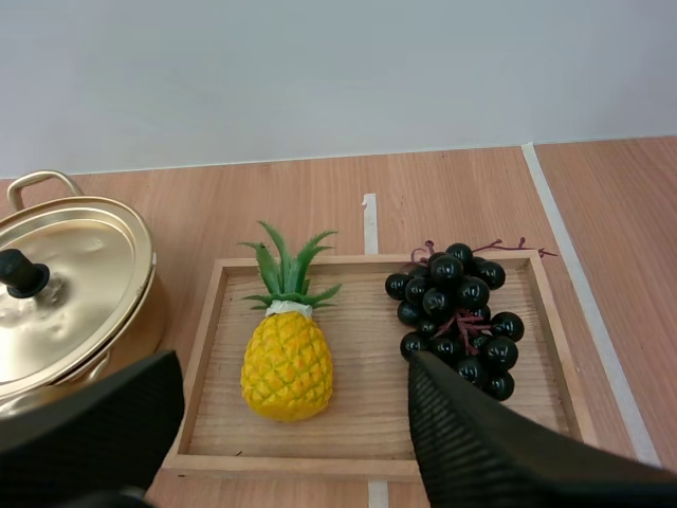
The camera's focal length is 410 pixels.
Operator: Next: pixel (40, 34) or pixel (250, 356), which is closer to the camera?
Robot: pixel (250, 356)
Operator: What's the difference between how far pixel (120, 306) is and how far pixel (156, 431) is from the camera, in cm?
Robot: 16.7
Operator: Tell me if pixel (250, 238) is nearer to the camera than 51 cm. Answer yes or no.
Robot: Yes
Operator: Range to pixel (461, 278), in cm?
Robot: 26.4
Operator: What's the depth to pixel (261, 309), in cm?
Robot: 33.0
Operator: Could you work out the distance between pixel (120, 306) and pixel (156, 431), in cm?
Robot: 19.5
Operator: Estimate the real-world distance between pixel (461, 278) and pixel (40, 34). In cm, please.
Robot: 39.3
